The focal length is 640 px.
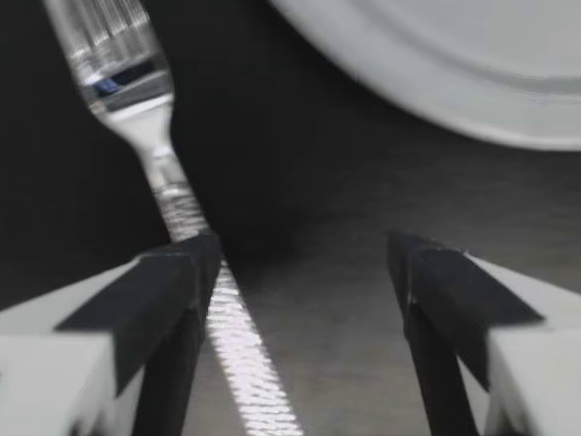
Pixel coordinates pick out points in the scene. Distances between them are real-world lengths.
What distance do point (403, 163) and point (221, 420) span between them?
10.7 centimetres

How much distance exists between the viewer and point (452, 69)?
0.210 m

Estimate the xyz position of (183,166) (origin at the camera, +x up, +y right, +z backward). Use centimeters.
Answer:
(1.7, -3.4, -20.7)

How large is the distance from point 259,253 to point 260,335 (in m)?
0.028

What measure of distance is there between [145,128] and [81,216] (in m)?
0.034

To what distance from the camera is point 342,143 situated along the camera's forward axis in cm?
21.4

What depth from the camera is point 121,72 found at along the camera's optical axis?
0.660ft

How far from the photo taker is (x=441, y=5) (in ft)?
0.696

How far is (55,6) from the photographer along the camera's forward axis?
19.7cm

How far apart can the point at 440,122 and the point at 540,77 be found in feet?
0.142

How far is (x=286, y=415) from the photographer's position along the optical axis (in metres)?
0.218

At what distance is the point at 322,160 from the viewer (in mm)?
213

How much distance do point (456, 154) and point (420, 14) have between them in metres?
0.049

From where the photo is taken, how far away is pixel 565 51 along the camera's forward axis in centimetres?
22.0

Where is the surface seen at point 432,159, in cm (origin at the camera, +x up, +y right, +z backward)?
(2.0, 4.9, -21.9)

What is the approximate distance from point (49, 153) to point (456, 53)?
136mm

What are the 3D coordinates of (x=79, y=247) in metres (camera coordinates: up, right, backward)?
(-0.009, -0.067, -0.204)

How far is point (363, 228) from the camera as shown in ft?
0.712
